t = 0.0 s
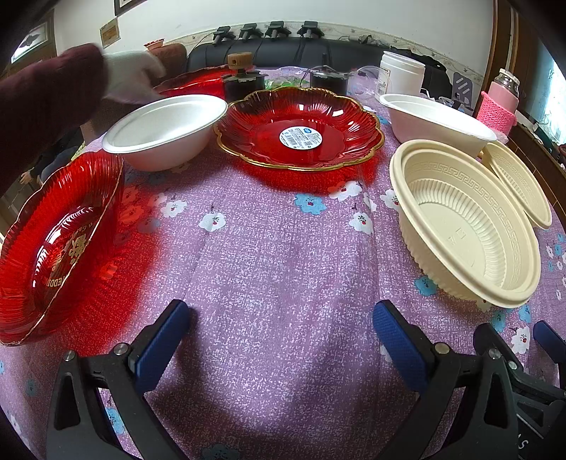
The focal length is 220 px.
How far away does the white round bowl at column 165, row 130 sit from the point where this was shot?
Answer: 0.192 metres.
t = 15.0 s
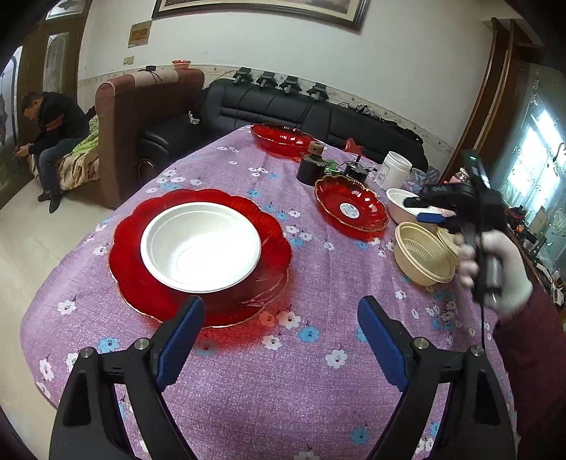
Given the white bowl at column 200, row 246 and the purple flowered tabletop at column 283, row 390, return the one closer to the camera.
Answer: The purple flowered tabletop.
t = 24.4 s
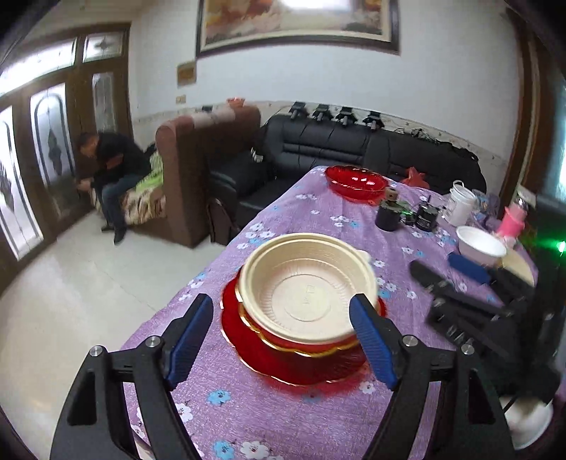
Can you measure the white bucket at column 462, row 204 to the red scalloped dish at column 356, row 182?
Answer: 0.337 metres.
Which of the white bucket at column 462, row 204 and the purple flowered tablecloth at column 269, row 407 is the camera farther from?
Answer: The white bucket.
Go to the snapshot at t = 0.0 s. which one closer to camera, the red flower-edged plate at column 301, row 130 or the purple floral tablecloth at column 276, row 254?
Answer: The purple floral tablecloth.
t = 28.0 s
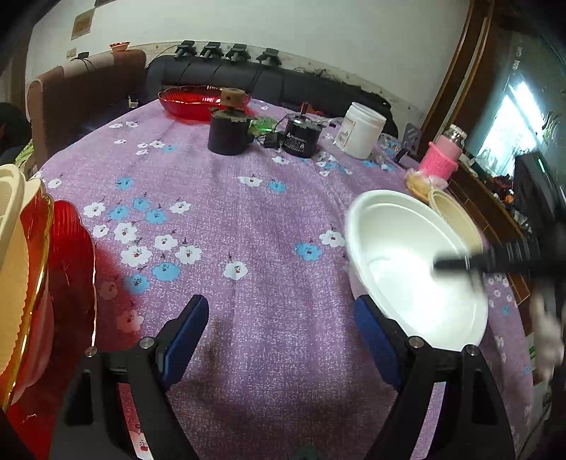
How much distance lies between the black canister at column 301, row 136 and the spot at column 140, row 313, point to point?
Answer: 0.306 metres.
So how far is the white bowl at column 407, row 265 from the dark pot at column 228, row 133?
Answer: 0.257 metres.
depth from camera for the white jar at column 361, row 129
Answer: 0.358 metres.
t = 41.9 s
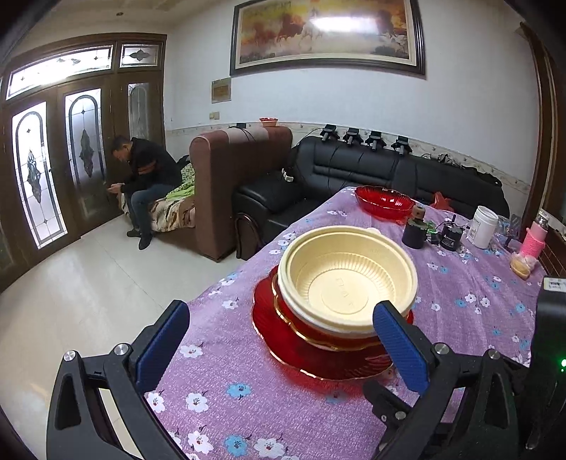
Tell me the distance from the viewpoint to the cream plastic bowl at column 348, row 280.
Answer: 0.244 metres.
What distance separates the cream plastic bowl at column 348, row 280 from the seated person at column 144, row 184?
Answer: 1.811 metres.
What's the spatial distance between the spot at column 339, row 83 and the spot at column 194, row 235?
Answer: 1.702 metres.
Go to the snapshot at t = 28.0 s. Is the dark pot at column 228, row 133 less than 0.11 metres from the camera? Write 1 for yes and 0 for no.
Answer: 0
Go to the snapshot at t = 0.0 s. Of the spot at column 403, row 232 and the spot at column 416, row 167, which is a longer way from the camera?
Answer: The spot at column 416, row 167.
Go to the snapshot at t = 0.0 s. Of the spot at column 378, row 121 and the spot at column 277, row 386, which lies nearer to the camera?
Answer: The spot at column 277, row 386.
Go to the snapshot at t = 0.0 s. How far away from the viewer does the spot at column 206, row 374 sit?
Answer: 0.086 metres.
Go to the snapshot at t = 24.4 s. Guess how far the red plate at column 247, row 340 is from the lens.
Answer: 0.204 metres.
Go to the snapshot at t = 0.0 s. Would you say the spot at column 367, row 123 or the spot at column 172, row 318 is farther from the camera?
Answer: The spot at column 367, row 123.
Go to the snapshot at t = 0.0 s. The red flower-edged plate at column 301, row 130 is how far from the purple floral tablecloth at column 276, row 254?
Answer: 0.147 metres.
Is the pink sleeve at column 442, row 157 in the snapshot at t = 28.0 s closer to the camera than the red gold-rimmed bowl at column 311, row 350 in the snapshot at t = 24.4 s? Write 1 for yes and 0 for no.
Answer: 0
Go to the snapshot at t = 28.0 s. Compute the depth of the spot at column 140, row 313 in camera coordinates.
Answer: 0.112 metres.
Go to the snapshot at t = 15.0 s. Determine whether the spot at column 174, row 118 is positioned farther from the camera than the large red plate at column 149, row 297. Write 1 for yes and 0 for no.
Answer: 1
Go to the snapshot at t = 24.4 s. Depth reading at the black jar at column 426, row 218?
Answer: 0.437 metres.
